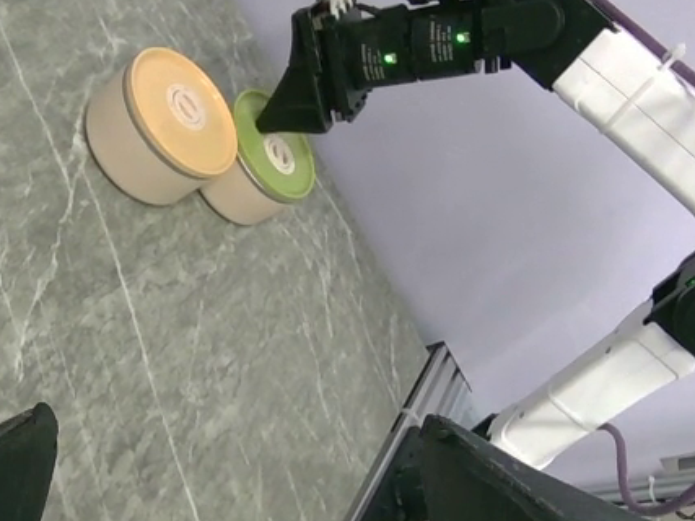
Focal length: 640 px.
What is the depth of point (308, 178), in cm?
64.7
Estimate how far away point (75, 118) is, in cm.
53.5
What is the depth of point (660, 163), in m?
0.459
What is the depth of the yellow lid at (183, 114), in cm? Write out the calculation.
Physical size ≈ 11.3 cm
Edge pixels: (132, 63), (232, 163)
Size in pixels = √((232 − 132)² + (163 − 63)²) = 141 px
Distance from the camera = focal length × physical size / size in pixels = 640 × 11.3 / 141 = 51.3 cm
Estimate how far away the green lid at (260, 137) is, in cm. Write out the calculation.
Physical size ≈ 10.8 cm
Edge pixels: (234, 108), (308, 191)
Size in pixels = √((308 − 234)² + (191 − 108)²) = 111 px
Distance from the camera = focal length × physical size / size in pixels = 640 × 10.8 / 111 = 62.3 cm
